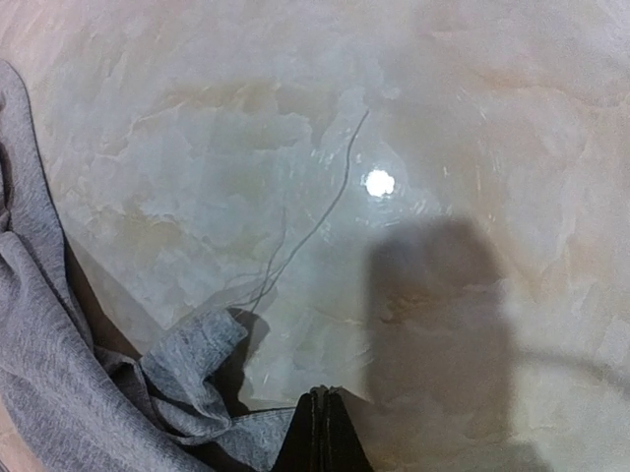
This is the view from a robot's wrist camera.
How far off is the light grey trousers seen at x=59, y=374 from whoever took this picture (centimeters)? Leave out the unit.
9.4
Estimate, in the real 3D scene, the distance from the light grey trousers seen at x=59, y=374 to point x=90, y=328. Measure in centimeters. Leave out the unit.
3.1
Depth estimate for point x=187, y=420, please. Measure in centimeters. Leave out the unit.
10.0
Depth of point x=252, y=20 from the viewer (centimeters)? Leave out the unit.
10.5
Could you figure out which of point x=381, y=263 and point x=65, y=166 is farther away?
point x=65, y=166
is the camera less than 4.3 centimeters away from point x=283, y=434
No.
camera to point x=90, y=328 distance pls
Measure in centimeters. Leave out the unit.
12.3
